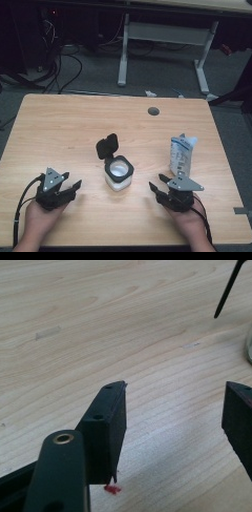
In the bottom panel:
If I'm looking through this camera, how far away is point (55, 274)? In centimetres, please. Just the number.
28.7

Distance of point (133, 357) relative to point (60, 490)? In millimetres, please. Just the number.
143

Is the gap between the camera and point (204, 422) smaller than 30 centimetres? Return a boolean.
true

